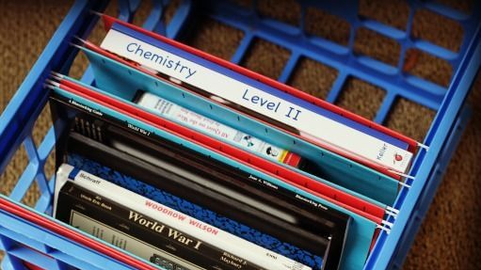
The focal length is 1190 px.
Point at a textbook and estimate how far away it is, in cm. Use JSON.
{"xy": [259, 99], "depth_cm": 100.0}
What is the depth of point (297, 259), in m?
0.992
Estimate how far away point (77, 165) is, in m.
1.025
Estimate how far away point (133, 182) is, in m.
1.015
